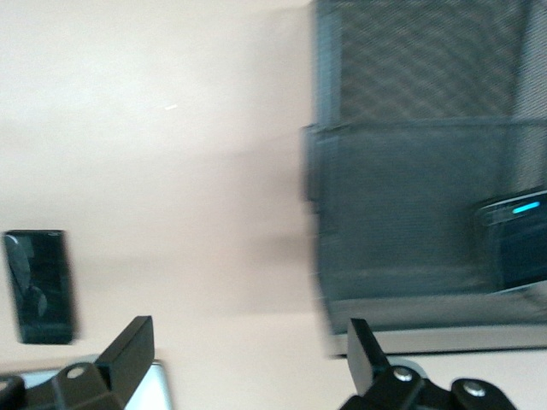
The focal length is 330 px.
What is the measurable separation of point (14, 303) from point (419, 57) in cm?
59.4

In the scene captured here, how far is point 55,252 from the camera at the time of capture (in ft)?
1.38

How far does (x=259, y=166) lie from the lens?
0.40m

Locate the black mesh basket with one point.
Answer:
(402, 221)

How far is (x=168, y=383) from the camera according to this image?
469 mm

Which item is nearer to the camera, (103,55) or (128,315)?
(103,55)

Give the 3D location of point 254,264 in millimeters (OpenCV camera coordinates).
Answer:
(-28, 75, 428)

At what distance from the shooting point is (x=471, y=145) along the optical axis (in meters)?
0.39

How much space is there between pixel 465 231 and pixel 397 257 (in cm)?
9.1

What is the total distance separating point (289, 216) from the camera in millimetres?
414

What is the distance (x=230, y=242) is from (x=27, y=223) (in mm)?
255

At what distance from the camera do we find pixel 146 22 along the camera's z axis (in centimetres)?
36.1

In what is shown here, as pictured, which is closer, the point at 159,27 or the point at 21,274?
the point at 159,27

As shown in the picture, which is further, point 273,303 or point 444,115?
point 273,303

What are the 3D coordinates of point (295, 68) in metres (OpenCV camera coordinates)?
(0.022, -0.156, 0.373)

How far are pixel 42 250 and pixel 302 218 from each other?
1.099 ft

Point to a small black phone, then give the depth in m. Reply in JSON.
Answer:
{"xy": [512, 243], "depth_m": 0.401}

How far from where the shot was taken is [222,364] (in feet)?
1.52

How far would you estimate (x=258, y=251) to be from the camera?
1.391ft
